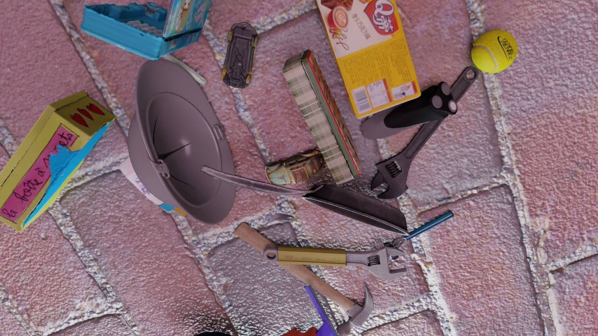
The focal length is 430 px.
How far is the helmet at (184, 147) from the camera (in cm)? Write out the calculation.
Edge pixels: (150, 60), (205, 223)
Real size ≈ 27.8 cm
Apparent size = sqrt((205 - 150)^2 + (223 - 60)^2) = 172 px
Depth = focal length * real size / apparent size = 430 * 27.8 / 172 = 69.5 cm
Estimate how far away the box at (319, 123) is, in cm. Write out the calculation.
Edge pixels: (294, 56), (351, 179)
Real size ≈ 21.6 cm
Apparent size = sqrt((351 - 294)^2 + (179 - 56)^2) = 136 px
Depth = focal length * real size / apparent size = 430 * 21.6 / 136 = 68.3 cm
